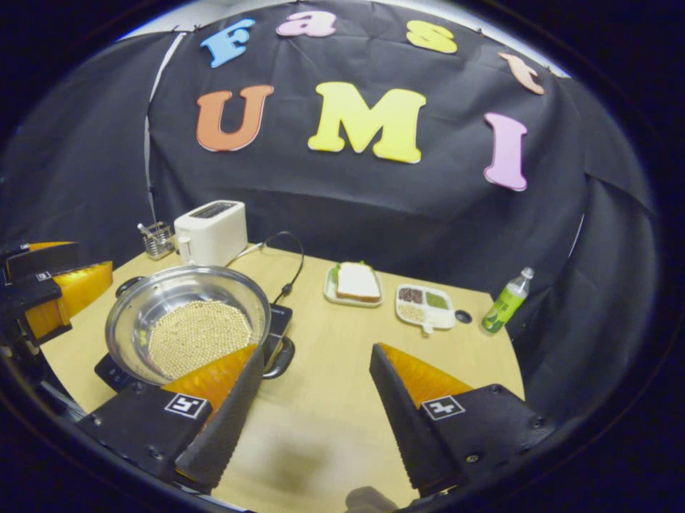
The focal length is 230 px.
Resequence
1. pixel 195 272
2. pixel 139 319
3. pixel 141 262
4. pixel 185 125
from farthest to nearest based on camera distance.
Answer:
pixel 185 125, pixel 141 262, pixel 195 272, pixel 139 319

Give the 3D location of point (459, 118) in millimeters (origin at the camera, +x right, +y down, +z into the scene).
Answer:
(416, -528, 573)

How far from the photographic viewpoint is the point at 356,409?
29.9cm

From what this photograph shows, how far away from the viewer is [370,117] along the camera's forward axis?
2.032 feet

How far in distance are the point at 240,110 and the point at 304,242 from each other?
0.608 meters

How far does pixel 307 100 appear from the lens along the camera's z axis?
592 millimetres

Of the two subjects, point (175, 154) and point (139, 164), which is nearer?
point (139, 164)

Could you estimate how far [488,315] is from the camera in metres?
0.491

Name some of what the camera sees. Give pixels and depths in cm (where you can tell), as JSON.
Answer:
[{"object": "wooden table", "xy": [329, 356], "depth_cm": 40.0}, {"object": "pot", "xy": [172, 292], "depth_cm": 30.4}, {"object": "black cable", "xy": [302, 258]}]

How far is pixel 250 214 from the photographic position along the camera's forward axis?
2.576 ft

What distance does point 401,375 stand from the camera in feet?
0.343

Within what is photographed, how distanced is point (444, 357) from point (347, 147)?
2.334ft

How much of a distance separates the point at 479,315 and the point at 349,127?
2.498 feet

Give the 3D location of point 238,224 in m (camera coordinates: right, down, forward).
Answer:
(-0.311, -0.111, 0.639)

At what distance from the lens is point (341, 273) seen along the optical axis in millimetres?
601

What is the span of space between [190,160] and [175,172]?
97 millimetres

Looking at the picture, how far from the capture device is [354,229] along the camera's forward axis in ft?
2.549

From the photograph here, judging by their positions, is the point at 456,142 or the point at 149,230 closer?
the point at 149,230
